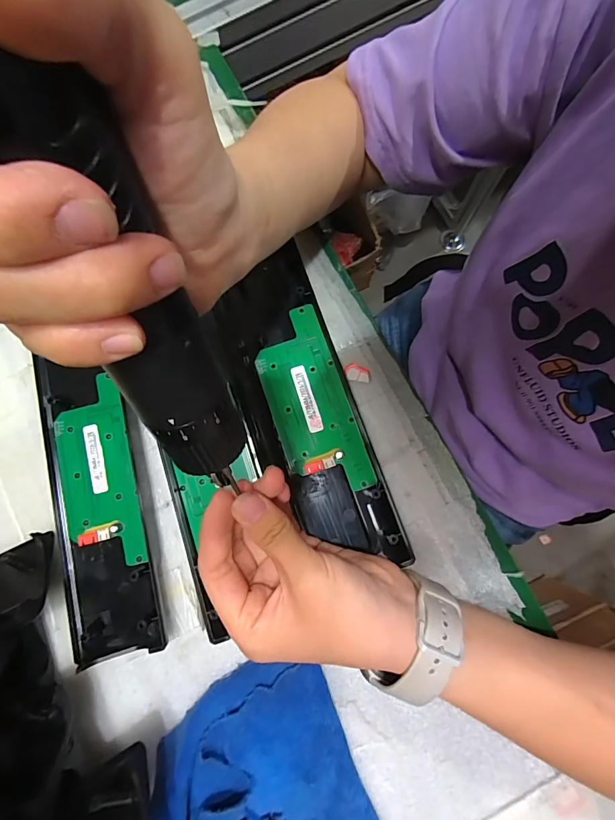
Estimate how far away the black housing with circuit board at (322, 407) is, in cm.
27.5
